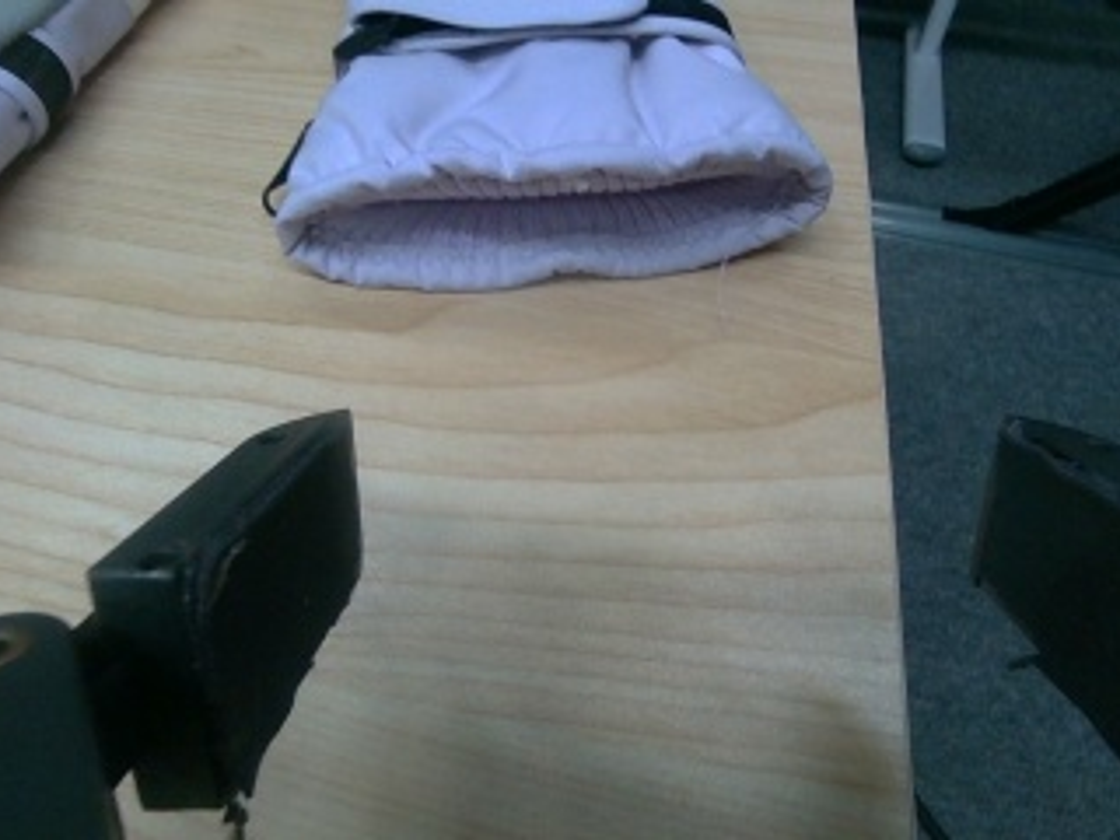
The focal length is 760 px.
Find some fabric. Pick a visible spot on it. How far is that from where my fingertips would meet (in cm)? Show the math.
Where the fingertips would meet: at (649, 477), depth ≈ 11.2 cm
Fabric: at (551, 138), depth ≈ 15.2 cm
Forward = object depth - fingertip depth = 15.2 - 11.2 = 4.0 cm
Right of the fingertips ≈ -1.6 cm
Down from the fingertips ≈ -6.5 cm
Total distance = sqrt(forward^2 + right^2 + down^2) = sqrt(4.0^2 + (-1.6)^2 + (-6.5)^2) = 7.8 cm
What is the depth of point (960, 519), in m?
0.857
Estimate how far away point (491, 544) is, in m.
0.129
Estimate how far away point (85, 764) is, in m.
0.046
